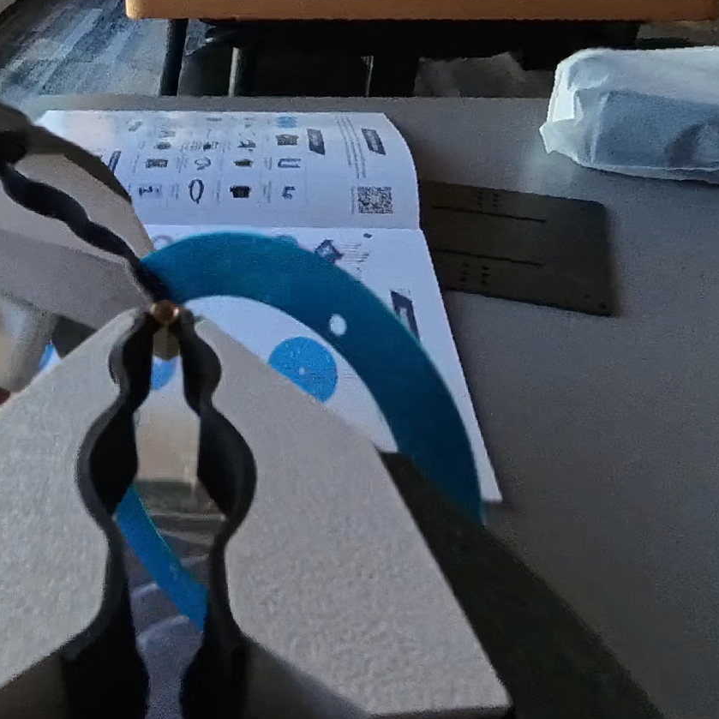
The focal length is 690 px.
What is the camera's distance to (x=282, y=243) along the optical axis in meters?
0.151

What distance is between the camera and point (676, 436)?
12.95 inches

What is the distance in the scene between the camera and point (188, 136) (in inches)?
19.83

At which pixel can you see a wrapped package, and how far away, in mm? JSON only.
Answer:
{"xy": [698, 122], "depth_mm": 514}

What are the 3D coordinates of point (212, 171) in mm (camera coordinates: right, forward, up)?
(-102, 451, 122)

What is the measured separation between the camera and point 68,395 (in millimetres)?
98

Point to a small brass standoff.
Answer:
(165, 308)

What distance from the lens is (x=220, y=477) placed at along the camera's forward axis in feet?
0.333

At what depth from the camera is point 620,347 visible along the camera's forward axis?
0.377 metres

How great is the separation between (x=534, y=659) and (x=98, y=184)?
0.624 ft

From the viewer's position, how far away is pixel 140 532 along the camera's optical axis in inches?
7.41

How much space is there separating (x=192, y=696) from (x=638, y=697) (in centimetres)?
16.3

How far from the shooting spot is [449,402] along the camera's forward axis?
5.59 inches

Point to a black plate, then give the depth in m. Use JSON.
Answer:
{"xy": [519, 237], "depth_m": 0.452}

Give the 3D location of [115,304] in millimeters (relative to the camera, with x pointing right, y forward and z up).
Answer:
(-63, 166, 14)
